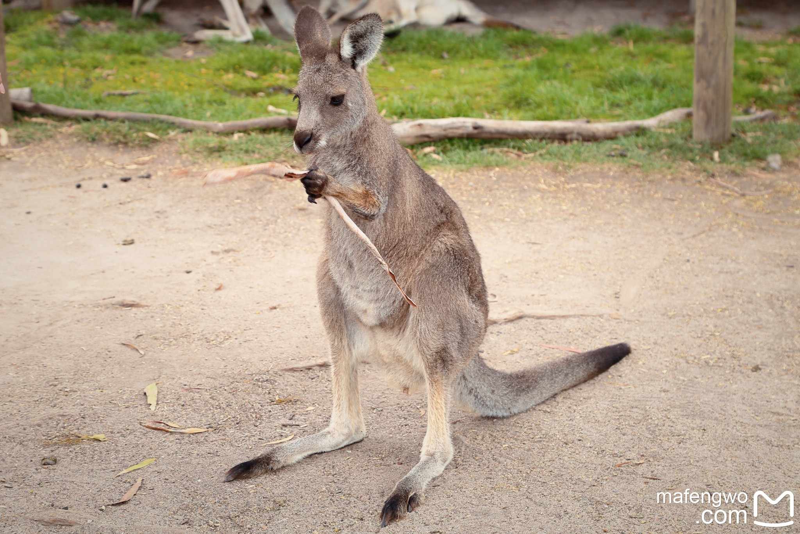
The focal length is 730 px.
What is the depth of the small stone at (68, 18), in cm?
900.8
